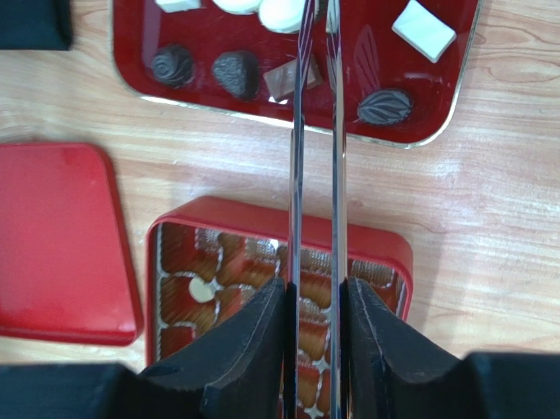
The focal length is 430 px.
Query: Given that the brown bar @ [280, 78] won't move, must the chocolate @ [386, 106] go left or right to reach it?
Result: left
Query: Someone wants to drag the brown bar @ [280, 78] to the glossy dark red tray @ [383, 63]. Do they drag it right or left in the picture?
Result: right
